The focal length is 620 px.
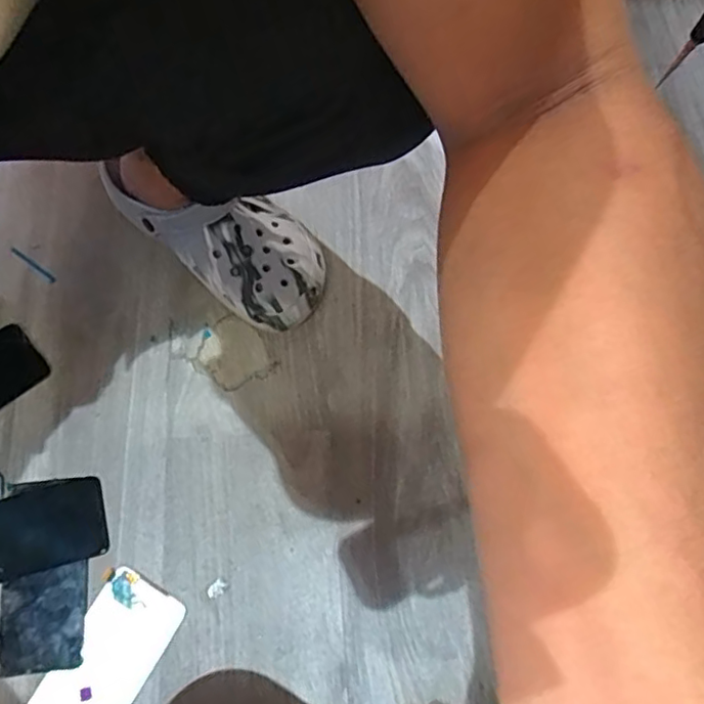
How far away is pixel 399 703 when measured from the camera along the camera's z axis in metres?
0.51

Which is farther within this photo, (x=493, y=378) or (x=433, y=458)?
(x=433, y=458)

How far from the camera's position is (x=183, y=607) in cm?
51.8

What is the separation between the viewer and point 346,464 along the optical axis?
572mm

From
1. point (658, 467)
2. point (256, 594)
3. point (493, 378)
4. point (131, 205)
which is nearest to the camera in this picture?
point (658, 467)

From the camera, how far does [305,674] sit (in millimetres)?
511

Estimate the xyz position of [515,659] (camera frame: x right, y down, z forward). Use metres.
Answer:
(0.042, 0.080, 0.166)

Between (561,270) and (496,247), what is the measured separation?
2.6 cm

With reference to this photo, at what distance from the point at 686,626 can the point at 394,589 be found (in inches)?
16.46

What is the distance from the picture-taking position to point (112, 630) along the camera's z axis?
1.670 ft

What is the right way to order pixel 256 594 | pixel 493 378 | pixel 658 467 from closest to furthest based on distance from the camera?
pixel 658 467, pixel 493 378, pixel 256 594

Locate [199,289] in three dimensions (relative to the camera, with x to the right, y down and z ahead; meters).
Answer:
(-0.155, -0.064, 0.614)

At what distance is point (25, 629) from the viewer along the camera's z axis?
50.0cm

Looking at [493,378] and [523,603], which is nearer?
[523,603]

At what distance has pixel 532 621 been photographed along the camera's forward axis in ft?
0.54

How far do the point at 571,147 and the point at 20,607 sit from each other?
540 mm

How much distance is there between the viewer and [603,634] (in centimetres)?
15.0

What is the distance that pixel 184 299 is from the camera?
61.2 cm

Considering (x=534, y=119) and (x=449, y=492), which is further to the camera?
(x=449, y=492)

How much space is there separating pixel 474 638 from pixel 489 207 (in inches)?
16.87

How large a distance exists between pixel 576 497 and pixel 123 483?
474mm

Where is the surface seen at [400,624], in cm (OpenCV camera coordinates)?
(4.0, 22.8, 52.9)

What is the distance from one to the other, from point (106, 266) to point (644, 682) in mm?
595
